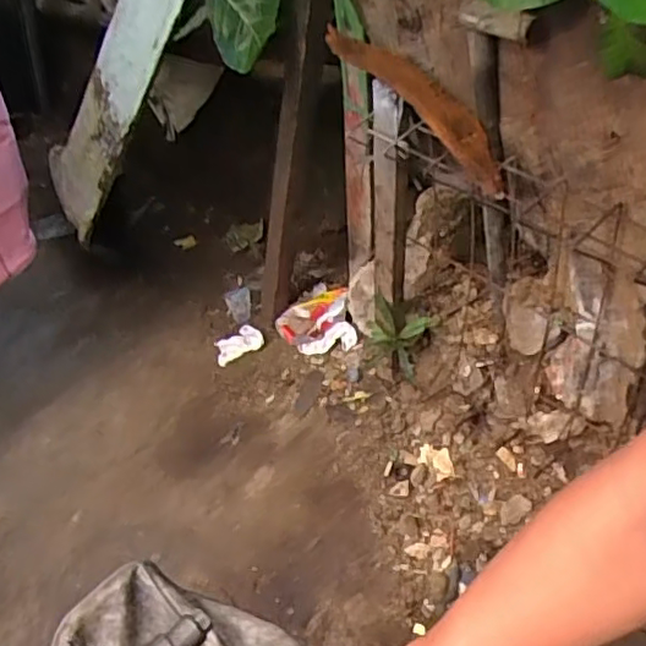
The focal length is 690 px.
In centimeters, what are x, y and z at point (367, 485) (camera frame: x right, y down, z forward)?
(9.0, 32.5, 137.8)

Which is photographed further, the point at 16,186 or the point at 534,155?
the point at 16,186

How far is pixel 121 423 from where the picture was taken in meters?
1.543

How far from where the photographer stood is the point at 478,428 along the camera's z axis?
4.485 feet

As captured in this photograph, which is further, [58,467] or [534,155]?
[58,467]

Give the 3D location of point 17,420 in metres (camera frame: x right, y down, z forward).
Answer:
(-0.686, 0.219, 1.543)

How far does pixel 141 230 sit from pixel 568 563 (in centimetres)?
169.4

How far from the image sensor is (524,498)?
4.301ft

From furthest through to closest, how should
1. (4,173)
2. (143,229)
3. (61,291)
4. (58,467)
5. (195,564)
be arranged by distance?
(143,229) → (61,291) → (58,467) → (195,564) → (4,173)

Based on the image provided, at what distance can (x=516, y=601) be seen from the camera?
40.4 centimetres

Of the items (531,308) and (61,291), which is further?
(61,291)

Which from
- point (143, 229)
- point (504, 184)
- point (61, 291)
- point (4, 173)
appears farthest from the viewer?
point (143, 229)

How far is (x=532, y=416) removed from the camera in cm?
132.4

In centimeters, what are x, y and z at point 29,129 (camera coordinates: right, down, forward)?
(-93.0, -61.5, 218.0)

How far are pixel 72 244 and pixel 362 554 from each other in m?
1.115

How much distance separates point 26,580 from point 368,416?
0.729 meters

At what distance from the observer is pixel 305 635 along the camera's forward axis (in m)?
1.218

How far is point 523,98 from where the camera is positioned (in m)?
0.932

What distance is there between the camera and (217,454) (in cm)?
147.7

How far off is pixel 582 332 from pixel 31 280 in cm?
131.0

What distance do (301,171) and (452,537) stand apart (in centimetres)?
94.1

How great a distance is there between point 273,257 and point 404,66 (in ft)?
2.045

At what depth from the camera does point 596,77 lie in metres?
0.828
